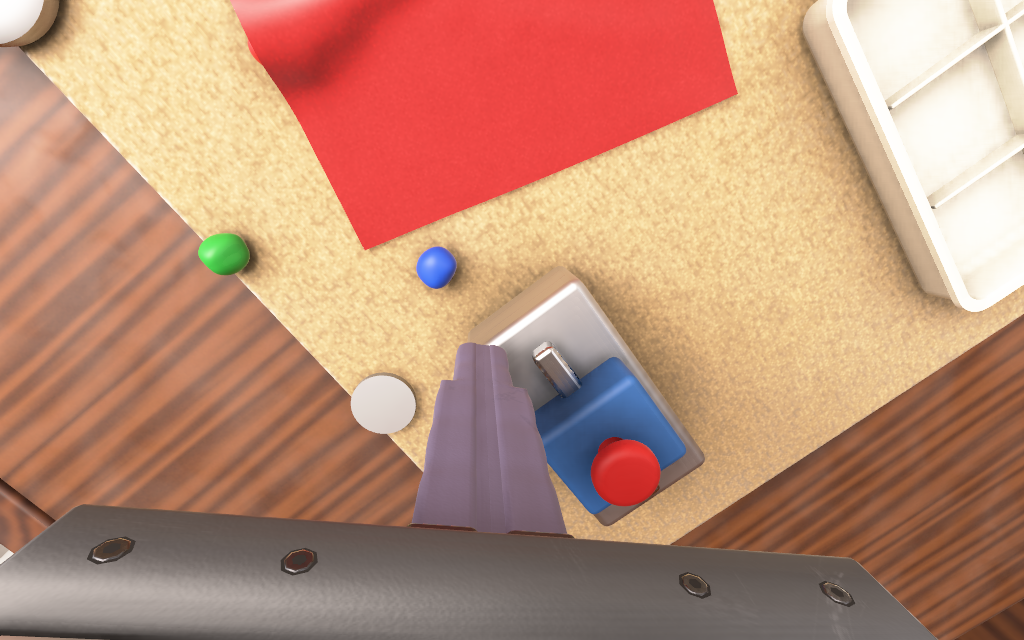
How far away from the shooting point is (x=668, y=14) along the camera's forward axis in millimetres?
233

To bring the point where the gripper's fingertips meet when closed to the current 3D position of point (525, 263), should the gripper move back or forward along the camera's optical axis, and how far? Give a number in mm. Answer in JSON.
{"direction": "forward", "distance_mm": 55}

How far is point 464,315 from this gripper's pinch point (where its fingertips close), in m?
0.066

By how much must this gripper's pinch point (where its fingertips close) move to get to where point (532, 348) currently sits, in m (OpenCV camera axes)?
(0.025, -0.008, 0.016)

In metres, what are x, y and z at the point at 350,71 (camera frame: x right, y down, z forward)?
(-0.080, -0.124, 0.227)

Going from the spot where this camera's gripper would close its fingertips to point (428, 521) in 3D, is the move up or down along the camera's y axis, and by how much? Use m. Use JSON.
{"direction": "down", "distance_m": 0.018}

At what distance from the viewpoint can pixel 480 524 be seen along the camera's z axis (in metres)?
0.092

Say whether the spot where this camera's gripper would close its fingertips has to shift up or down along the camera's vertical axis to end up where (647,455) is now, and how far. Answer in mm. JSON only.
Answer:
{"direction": "down", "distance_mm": 32}

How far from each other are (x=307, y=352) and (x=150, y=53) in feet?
0.551

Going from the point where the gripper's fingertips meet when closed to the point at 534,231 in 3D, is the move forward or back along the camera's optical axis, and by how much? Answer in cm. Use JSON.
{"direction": "forward", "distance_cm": 5.1}

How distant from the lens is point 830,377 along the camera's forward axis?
0.974 ft

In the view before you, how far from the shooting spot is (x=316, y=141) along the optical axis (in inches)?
9.25

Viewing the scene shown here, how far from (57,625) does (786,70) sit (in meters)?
0.325

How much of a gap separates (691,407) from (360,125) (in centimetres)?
25.7

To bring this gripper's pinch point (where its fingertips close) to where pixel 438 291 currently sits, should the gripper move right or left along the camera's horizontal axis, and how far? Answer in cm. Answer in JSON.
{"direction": "left", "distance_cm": 2.8}

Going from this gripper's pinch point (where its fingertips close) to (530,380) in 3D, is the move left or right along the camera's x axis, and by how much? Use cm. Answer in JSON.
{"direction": "right", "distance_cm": 2.4}

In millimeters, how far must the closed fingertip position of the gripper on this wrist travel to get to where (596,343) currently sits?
60

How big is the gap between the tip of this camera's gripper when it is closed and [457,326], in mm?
67

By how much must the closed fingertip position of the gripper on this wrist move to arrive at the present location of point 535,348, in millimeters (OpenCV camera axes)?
(26, -8, 16)

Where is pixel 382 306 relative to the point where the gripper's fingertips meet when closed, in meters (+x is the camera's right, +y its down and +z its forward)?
(-0.060, -0.030, 0.055)
